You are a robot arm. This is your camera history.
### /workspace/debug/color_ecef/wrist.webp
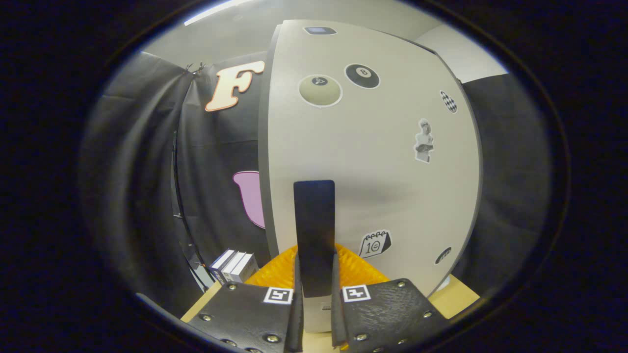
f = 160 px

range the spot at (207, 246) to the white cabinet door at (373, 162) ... 32.6 inches
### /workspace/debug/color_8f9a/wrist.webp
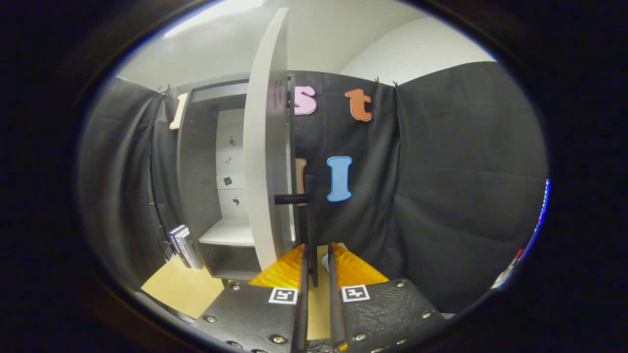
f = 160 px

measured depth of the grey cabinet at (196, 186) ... 19.4 inches
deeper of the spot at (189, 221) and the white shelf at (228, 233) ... The white shelf at (228, 233)
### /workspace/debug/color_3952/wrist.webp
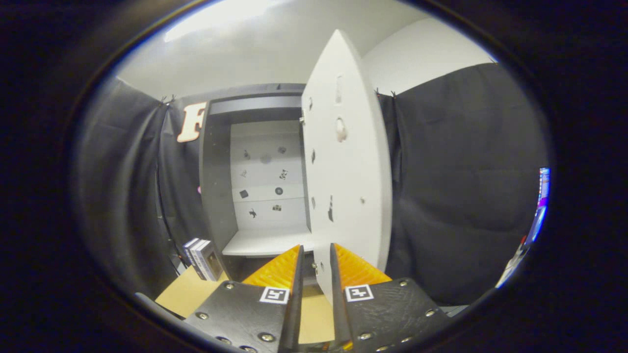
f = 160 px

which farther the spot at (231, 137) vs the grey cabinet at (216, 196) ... The spot at (231, 137)
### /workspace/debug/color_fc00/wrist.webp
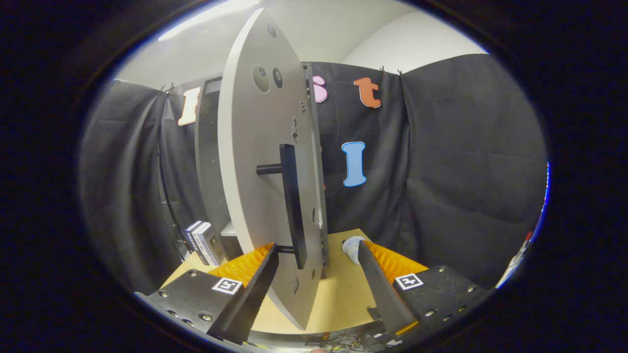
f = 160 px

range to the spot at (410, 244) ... 42.6 inches
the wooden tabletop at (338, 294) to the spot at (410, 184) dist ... 38.4 inches
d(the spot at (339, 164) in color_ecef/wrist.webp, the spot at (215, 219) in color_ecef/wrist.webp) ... 27.4 inches
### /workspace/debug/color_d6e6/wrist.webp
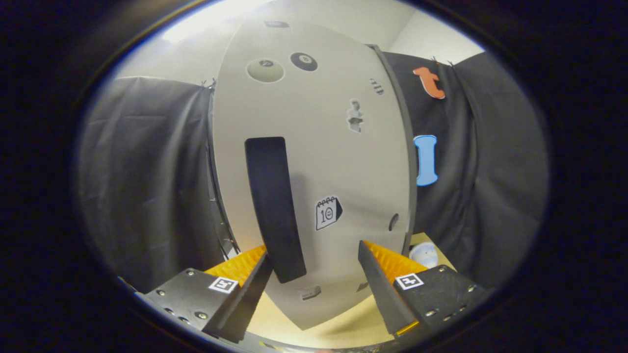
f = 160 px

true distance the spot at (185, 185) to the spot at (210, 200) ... 9.0 inches
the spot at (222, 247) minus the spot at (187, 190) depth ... 9.7 inches
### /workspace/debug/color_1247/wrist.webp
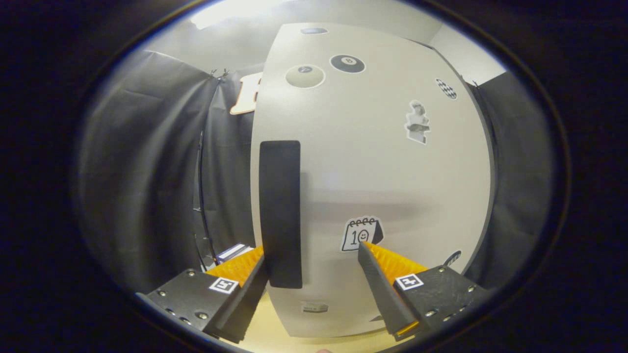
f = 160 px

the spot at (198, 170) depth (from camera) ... 26.4 inches
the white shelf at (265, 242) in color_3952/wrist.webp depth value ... 22.9 inches
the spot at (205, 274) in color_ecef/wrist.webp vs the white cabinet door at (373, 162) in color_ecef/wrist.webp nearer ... The white cabinet door at (373, 162) in color_ecef/wrist.webp
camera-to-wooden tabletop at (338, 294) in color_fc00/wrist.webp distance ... 19.6 inches
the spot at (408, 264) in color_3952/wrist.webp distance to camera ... 39.8 inches
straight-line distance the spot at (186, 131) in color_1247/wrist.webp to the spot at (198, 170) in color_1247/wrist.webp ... 9.8 inches
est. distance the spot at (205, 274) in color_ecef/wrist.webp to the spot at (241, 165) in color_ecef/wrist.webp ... 29.5 inches
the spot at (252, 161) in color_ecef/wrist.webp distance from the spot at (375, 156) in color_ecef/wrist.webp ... 22.0 inches
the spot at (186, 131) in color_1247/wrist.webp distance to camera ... 21.8 inches
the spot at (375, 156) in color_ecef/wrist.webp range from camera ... 6.1 inches
